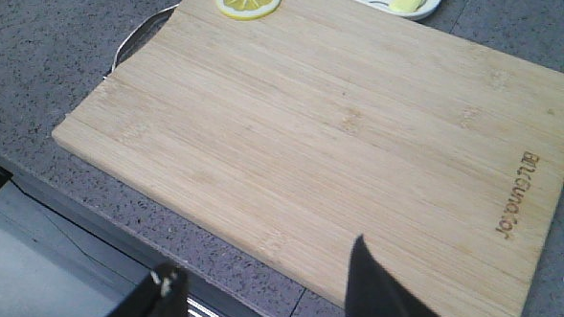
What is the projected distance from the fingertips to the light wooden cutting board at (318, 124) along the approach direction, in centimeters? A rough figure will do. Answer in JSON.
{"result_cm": 24}
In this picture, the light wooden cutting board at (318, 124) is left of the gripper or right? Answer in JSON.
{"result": "right"}
